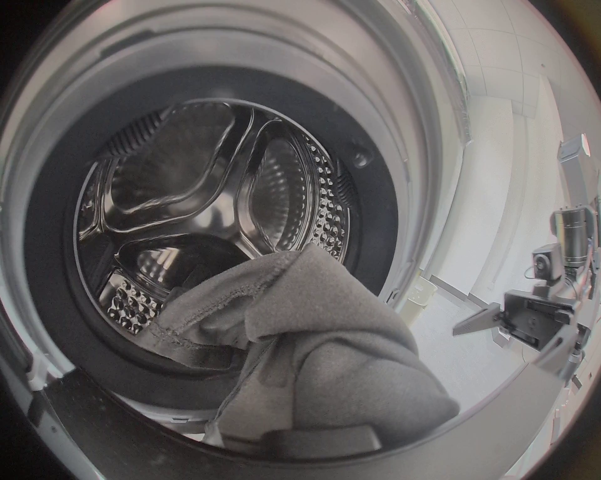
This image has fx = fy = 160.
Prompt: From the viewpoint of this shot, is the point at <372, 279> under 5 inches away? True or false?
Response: False

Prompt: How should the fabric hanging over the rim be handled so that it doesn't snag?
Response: Grip a thick fold of it and lift it clear of the rim before moving it.

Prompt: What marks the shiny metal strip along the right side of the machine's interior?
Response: Rows of small round bumps or holes

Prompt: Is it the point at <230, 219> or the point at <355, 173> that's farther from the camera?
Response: The point at <230, 219>

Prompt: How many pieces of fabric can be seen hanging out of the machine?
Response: One piece of fabric can be seen.

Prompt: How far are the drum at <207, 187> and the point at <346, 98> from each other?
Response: 11.8 inches

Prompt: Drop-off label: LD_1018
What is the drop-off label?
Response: LD_1018

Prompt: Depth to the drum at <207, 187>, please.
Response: 11.1 inches

